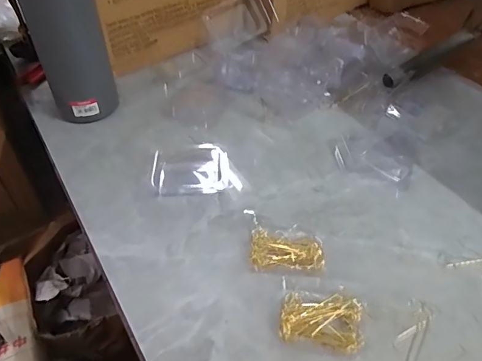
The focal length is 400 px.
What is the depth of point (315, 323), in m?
0.350
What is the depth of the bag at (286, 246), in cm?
40.7
